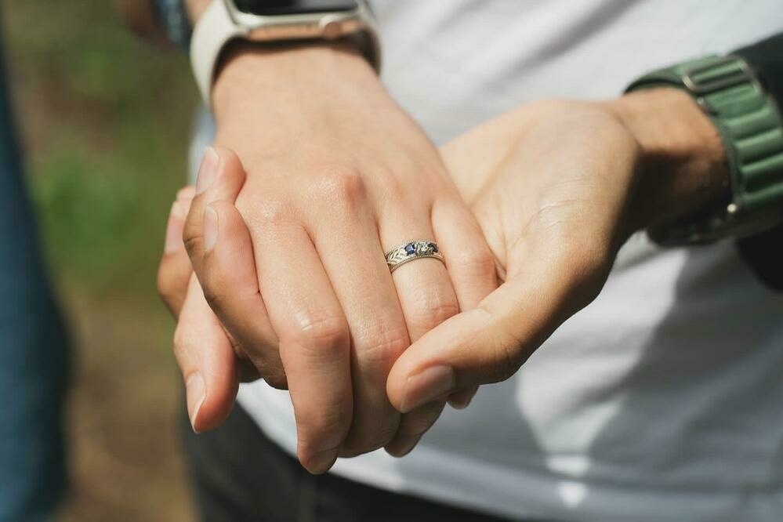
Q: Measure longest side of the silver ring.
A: 0.7 inches
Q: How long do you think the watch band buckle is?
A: 0.9 inches
